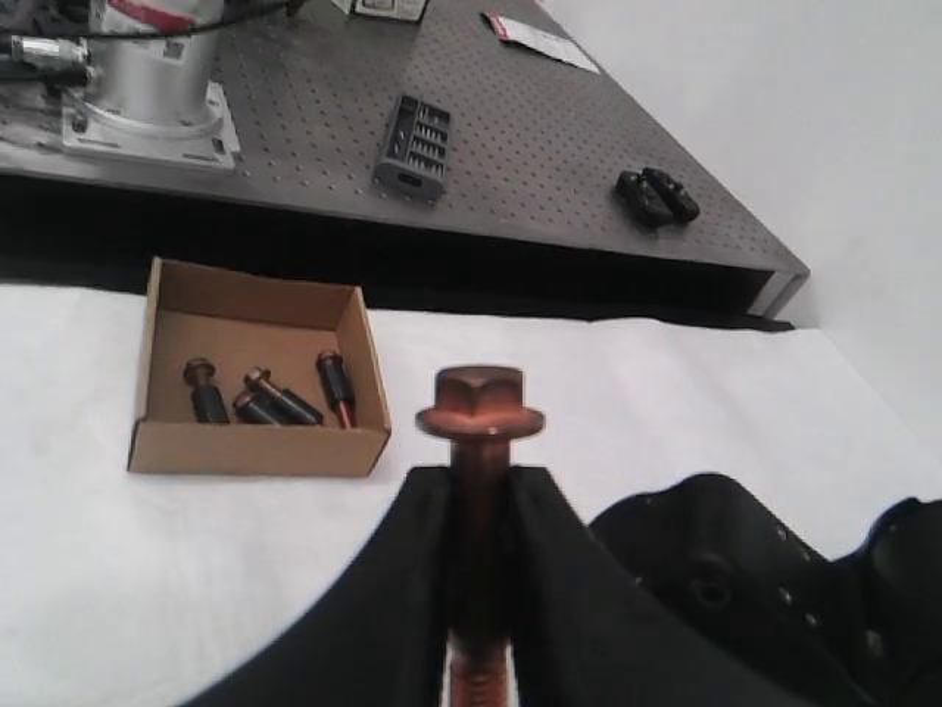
(1) Set the gripper width for the cardboard box at x=240, y=320: how wide is it? (in mm) Return JSON.
Solution: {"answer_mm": 151}
(2) Could you work out the distance between the cardboard box at x=240, y=320 and the coppery hex-flanged bolt at x=479, y=413? (in mm) Return JSON.
Solution: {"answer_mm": 488}
(3) The coppery hex-flanged bolt at x=479, y=413 and the cardboard box at x=240, y=320: which of them is farther from the lens? Return JSON.
Solution: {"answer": "cardboard box"}
